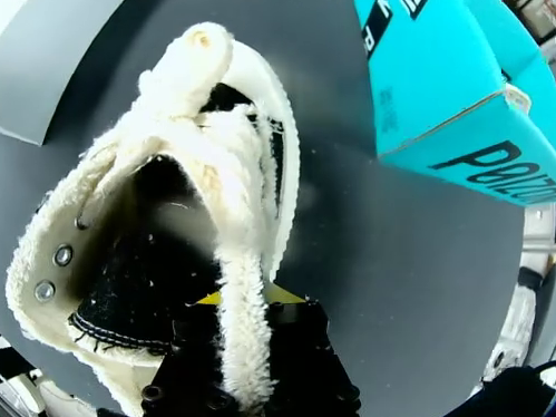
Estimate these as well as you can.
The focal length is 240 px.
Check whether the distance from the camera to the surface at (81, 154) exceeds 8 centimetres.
Yes.
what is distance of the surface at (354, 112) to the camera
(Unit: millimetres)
Looks like 222 millimetres.
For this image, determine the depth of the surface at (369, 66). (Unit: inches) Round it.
The depth is 9 inches.
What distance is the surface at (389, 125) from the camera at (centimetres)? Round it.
19 centimetres or so.
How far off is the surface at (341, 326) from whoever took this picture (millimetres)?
Approximately 209 millimetres.
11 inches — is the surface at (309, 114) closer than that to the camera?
Yes.
